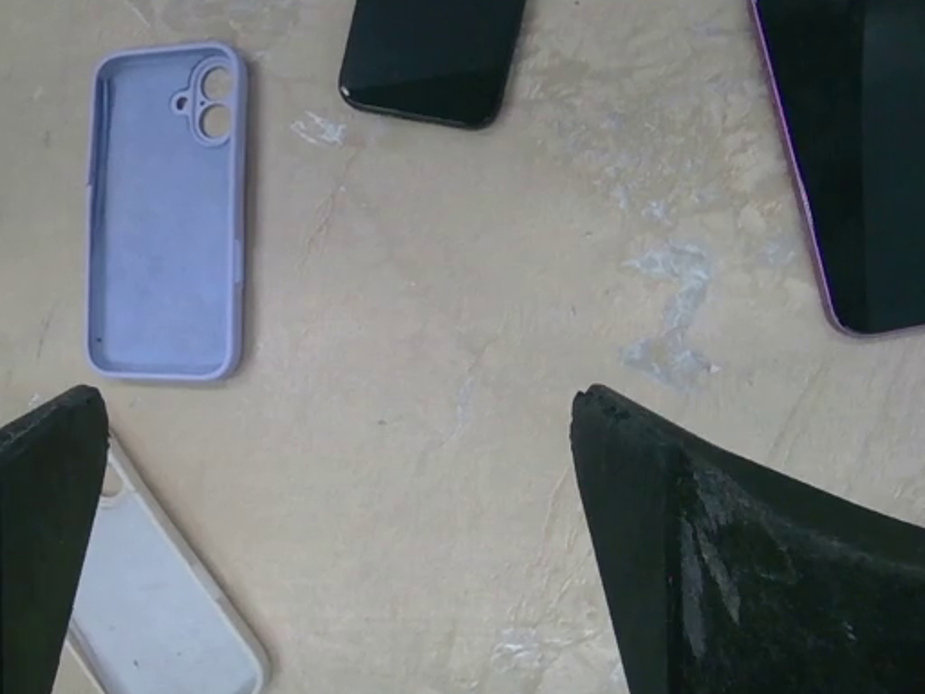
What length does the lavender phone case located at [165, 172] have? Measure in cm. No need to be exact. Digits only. 15
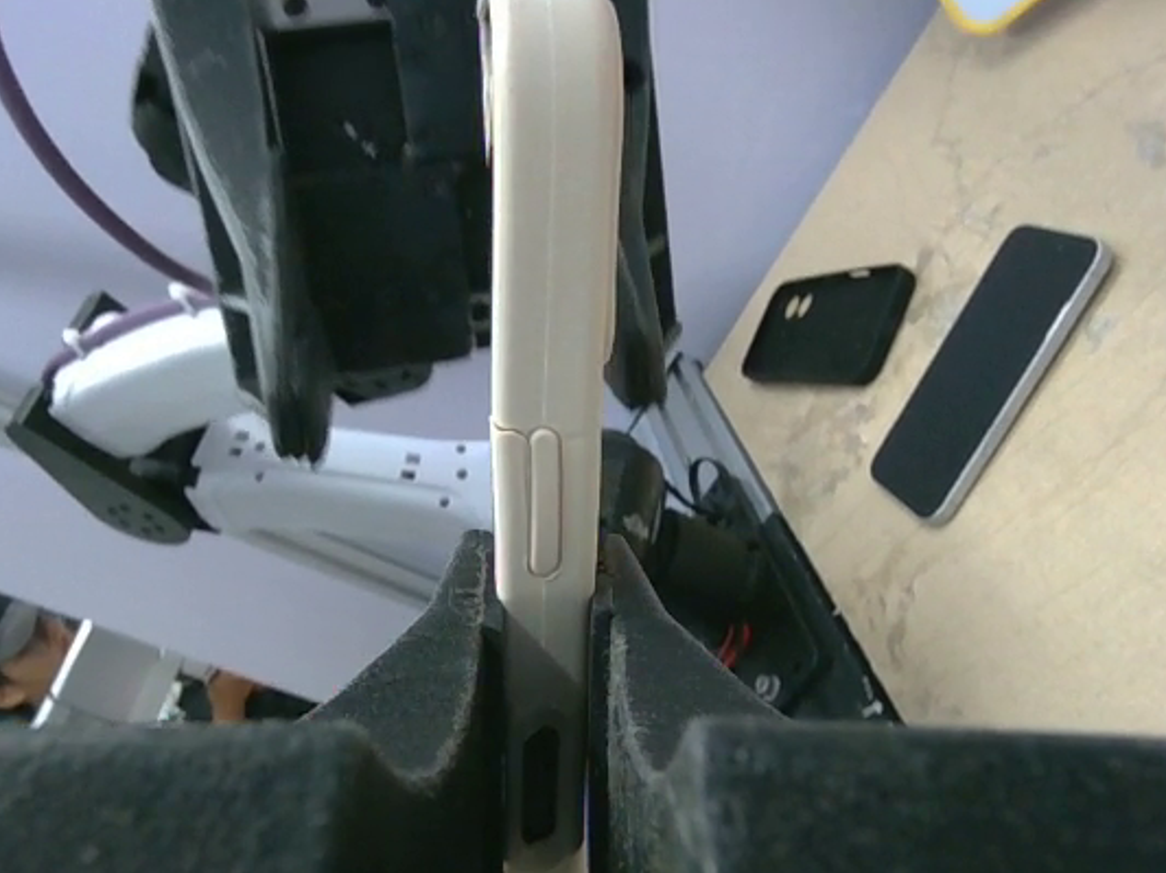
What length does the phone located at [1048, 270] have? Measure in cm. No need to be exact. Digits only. 14
